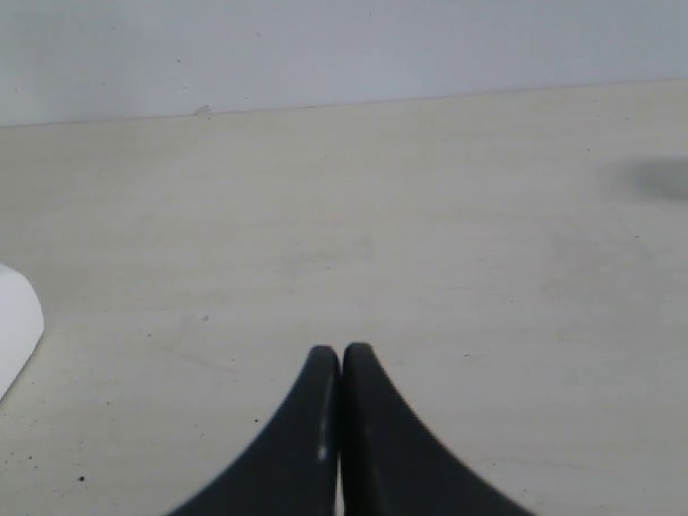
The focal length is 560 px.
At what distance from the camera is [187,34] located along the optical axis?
638 millimetres

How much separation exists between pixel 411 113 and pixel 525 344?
37.4 cm

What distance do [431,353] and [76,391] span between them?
0.744ft

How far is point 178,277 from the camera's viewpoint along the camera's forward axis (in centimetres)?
44.7

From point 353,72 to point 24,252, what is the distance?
0.397 meters

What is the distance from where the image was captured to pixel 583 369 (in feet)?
1.116

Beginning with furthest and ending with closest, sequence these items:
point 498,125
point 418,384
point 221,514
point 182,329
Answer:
point 498,125 → point 182,329 → point 418,384 → point 221,514

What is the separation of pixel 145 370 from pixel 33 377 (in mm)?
76

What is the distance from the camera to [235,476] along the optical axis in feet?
0.235

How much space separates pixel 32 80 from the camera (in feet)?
2.245

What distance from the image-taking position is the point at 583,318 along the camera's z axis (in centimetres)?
37.4

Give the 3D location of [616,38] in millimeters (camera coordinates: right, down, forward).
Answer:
(303, -244, 621)

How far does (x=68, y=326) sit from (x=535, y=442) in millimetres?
324

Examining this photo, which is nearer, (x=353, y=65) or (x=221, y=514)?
(x=221, y=514)

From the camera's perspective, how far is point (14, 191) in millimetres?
585

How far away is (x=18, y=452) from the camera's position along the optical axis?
1.089ft

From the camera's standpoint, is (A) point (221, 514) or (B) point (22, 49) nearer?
(A) point (221, 514)

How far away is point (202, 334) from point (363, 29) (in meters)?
0.407

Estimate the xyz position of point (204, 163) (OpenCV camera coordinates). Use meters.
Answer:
(-0.150, -0.101, 0.599)

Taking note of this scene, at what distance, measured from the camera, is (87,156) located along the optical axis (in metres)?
0.637

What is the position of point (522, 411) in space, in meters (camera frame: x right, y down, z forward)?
(0.100, 0.086, 0.321)

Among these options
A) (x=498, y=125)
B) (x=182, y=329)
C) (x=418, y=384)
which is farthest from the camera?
(x=498, y=125)

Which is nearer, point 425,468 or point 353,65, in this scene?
point 425,468
